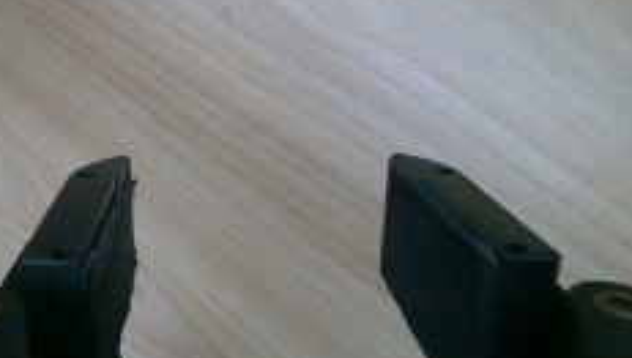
depth from camera for pixel (138, 118)
[A] 9.6 centimeters
[B] 21.1 centimeters
[B] 21.1 centimeters
camera to pixel (168, 151) distance pls
[A] 21.2 centimeters
[B] 41.2 centimeters
[A] 21.2 centimeters
Need the camera-distance difference: pixel (179, 236) minus pixel (72, 356).
[A] 14.0 centimeters
[B] 53.9 centimeters
[C] 27.5 centimeters
[D] 7.2 centimeters
[A] 14.0 centimeters
How far off is pixel (362, 184) from whoever took this picture?
[A] 66.1 centimeters
[B] 38.2 centimeters
[C] 22.1 centimeters
[C] 22.1 centimeters
What depth does the camera see pixel (80, 124) at?
[A] 79.1 centimeters
[B] 20.8 centimeters
[C] 10.7 centimeters
[D] 40.6 centimeters
[B] 20.8 centimeters
How far from the camera would you say pixel (157, 105) is?
[A] 21.3 centimeters
[B] 35.3 centimeters
[A] 21.3 centimeters
how far pixel (138, 118) from pixel (72, 356)
[A] 7.9 centimeters
[B] 4.1 centimeters
[C] 15.3 centimeters
[C] 15.3 centimeters
